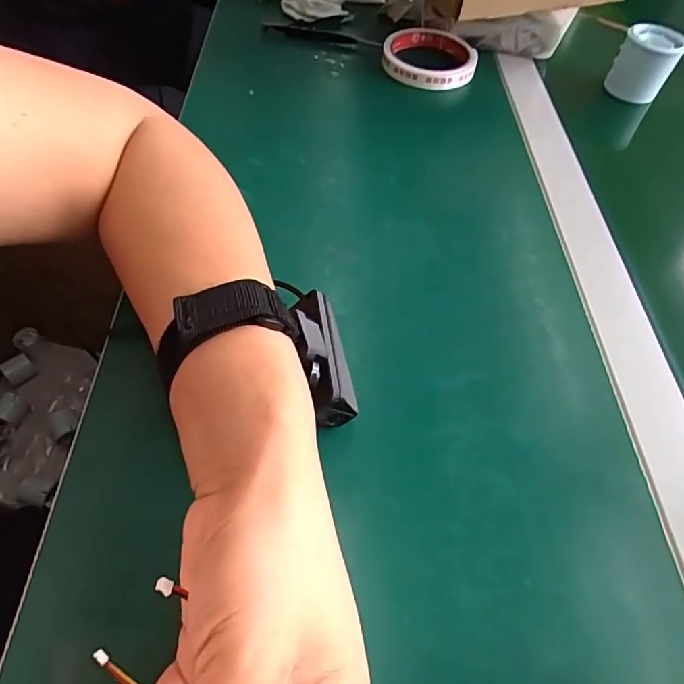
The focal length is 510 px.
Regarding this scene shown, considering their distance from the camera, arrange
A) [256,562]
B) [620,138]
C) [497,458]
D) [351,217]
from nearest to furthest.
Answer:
1. [256,562]
2. [497,458]
3. [351,217]
4. [620,138]

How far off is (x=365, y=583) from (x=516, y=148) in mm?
360

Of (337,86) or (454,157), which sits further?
(337,86)

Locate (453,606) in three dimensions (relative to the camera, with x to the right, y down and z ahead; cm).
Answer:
(5.0, 11.9, 23.1)

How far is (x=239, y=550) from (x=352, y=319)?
0.612ft

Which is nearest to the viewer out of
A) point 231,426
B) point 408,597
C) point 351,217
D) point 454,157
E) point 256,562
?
point 256,562

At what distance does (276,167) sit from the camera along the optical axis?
0.396m

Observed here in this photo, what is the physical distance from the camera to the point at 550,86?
0.546 meters

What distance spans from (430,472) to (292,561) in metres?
0.120

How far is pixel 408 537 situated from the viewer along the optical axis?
247 mm

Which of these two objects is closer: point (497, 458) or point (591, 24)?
point (497, 458)

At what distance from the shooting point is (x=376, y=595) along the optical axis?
232 millimetres

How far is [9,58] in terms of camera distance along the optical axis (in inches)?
9.59

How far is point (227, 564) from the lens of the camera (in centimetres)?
15.7

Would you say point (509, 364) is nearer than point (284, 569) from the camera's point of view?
No

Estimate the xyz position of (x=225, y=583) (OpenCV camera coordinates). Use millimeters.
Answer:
(-35, 73, 154)

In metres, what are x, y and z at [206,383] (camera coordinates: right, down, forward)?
(-0.057, 0.017, 0.214)

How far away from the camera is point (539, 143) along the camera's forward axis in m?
0.505

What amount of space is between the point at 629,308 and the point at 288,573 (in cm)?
40.8

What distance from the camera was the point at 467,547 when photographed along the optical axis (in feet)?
0.803

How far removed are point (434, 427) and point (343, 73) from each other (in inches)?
15.15

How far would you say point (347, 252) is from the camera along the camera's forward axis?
35.5 cm

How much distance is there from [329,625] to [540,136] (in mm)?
497
